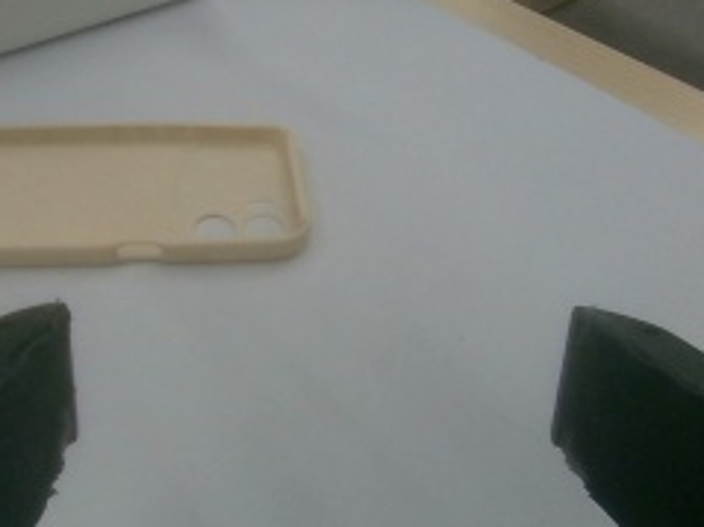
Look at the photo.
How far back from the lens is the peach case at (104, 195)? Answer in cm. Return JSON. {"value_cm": 27.2}
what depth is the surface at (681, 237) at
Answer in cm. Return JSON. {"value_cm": 31.1}
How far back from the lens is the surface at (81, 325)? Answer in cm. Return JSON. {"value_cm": 22.6}
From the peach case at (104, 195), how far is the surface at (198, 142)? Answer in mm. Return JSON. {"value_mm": 57}
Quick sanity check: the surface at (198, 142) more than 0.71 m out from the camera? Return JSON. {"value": false}
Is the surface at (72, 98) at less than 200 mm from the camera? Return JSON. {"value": false}
